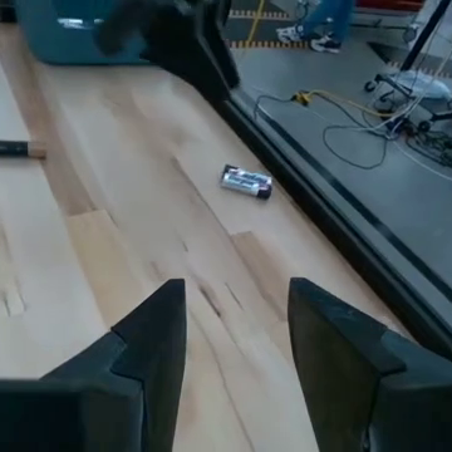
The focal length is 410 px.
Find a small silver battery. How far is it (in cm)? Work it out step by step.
Position in the image: (241, 181)
Endpoints: (223, 174), (272, 190)
Apparent size = sqrt((272 - 223)**2 + (190 - 174)**2) = 52 px
True size ~ 5.1 cm
Depth = focal length * true size / apparent size = 410 * 5.1 / 52 = 40.2 cm
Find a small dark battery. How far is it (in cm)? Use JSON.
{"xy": [29, 150], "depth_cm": 36.4}
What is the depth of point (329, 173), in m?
2.08
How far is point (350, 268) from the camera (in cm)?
36.6
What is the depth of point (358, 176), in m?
2.14
